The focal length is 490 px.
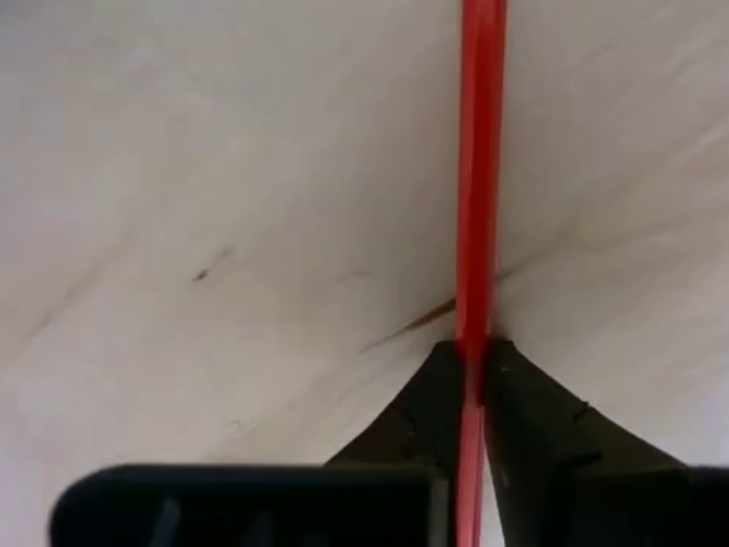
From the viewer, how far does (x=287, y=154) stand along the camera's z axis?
9.2 cm

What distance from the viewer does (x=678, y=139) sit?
79 mm

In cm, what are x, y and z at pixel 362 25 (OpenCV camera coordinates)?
(0.0, -4.1, 8.2)

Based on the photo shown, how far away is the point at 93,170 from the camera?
100 millimetres

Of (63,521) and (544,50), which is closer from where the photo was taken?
(63,521)

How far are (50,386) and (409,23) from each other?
0.371 feet

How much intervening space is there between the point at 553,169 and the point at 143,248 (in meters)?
0.082

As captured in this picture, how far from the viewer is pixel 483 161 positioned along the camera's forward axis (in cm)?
8.4

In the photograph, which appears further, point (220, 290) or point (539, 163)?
point (220, 290)

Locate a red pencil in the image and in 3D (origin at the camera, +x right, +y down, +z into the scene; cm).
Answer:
[477,167], at (2.0, -1.8, 8.5)

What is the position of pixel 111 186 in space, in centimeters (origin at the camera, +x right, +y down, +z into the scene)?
(-4.9, -1.7, 10.0)

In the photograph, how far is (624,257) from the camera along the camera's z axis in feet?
0.287

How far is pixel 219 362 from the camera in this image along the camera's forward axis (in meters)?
0.111

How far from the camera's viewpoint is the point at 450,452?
0.218 feet

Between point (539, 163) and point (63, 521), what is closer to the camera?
point (63, 521)

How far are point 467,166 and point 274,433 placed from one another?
75mm

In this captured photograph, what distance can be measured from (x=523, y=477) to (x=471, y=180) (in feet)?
0.161

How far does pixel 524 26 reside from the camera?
0.077 m
